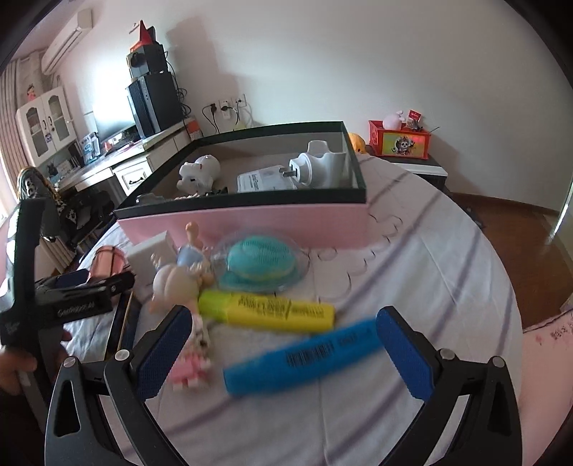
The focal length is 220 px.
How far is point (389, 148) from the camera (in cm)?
101.3
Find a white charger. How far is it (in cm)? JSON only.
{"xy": [150, 251], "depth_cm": 17.4}
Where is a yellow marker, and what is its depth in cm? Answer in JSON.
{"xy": [267, 310], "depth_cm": 14.7}
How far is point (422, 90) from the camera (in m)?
0.88
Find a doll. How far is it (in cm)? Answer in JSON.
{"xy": [179, 276], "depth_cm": 15.7}
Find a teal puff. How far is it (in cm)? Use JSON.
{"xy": [261, 258], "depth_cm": 16.5}
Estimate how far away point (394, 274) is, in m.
0.16
